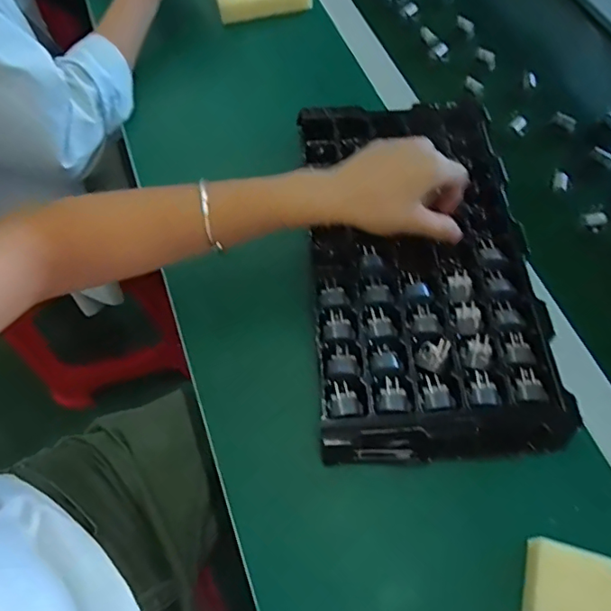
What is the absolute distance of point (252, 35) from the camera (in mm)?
693

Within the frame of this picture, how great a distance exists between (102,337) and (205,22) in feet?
2.25

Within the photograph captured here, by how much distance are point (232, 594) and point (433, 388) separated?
12.44 inches

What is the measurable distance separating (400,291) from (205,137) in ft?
1.50

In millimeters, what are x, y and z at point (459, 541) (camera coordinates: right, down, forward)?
(126, 193, 425)

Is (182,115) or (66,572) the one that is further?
(182,115)

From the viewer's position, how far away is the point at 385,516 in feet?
1.49

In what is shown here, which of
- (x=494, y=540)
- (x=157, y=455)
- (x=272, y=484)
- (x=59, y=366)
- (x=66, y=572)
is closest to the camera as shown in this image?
(x=66, y=572)

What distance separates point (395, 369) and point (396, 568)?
165 mm

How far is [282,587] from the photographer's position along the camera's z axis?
1.465 ft

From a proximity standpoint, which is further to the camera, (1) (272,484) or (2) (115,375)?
(2) (115,375)

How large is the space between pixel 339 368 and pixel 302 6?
51.0cm

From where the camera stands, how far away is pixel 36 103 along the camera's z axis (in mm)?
508

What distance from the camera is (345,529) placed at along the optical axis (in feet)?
1.50

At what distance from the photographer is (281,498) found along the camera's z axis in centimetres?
47.8

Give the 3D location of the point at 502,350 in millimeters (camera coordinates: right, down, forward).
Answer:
(166, 38, 438)

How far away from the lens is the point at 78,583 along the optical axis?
356mm

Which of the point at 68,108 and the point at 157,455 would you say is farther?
the point at 157,455

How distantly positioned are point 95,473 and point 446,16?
696 mm

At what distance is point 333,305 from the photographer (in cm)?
46.2

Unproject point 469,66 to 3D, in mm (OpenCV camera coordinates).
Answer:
(205, -298, 645)

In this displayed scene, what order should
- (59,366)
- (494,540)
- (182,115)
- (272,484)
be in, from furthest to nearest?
(59,366) > (182,115) > (272,484) > (494,540)

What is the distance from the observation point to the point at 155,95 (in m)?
0.69
